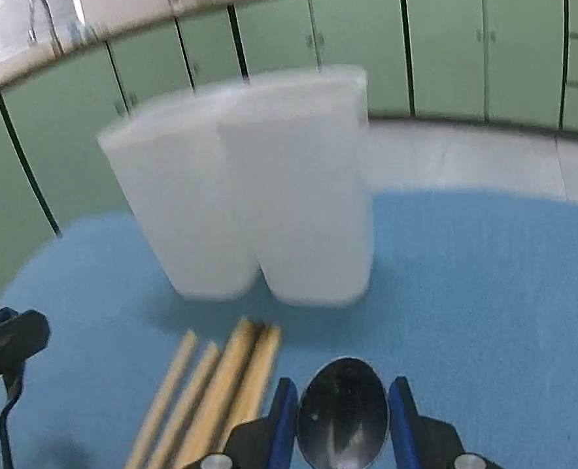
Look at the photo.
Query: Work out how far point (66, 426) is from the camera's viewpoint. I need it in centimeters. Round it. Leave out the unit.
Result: 20
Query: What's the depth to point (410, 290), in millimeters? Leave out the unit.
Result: 238
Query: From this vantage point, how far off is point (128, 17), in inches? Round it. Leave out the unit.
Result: 76
